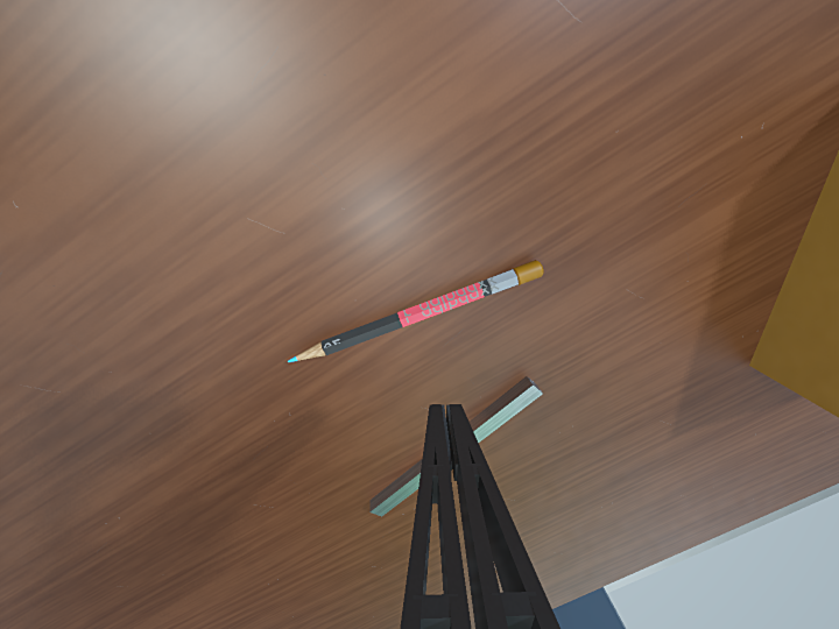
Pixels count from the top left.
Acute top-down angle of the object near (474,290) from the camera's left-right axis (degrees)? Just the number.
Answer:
18
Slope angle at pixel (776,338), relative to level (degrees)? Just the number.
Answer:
90
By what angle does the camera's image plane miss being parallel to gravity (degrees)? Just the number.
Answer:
59
